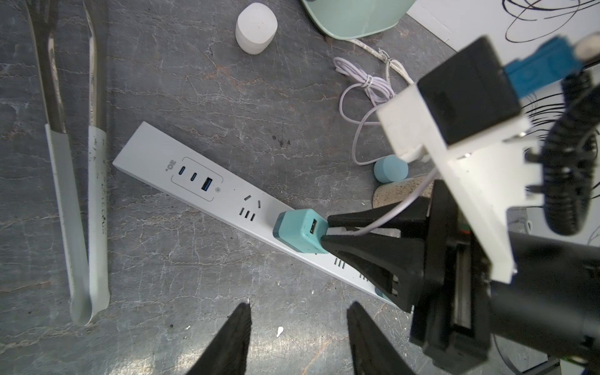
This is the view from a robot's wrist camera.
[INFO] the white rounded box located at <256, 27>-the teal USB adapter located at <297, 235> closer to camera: teal USB adapter
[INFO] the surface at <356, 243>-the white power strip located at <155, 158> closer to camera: surface at <356, 243>
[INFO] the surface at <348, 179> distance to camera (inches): 12.6
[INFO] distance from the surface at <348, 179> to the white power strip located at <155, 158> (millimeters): 244
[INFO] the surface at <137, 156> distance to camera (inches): 7.1
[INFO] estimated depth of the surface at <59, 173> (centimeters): 16.6
